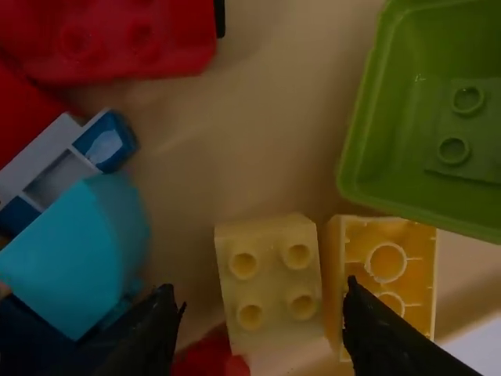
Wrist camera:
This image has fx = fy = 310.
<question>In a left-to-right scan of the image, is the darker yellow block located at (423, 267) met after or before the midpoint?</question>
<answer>After</answer>
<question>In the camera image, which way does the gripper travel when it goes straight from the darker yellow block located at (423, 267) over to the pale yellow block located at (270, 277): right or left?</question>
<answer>Left</answer>
